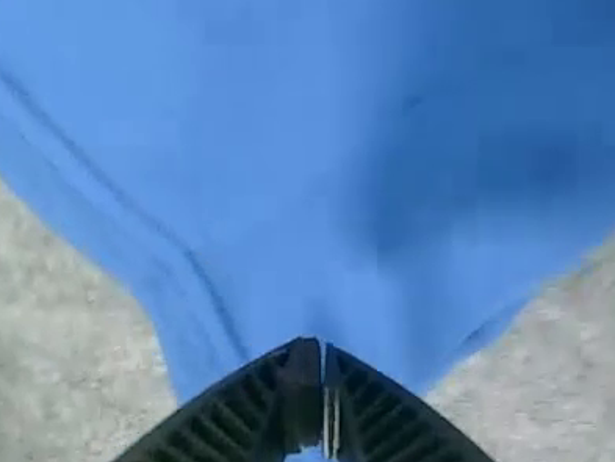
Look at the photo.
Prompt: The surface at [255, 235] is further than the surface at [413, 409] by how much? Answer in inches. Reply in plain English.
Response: The distance from the camera to the surface at [255, 235] minus the distance to the surface at [413, 409] comes out to 2.7 inches.

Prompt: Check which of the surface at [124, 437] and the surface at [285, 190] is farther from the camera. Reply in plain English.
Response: Comparing the surface at [124, 437] with the surface at [285, 190], the object at greater depth is the surface at [124, 437].

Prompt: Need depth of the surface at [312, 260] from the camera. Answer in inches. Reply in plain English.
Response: The photo places the surface at [312, 260] at a depth of 6.9 inches.

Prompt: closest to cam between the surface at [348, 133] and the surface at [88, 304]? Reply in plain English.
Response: When the surface at [348, 133] and the surface at [88, 304] are compared by distance to the camera, the closer is the surface at [348, 133].

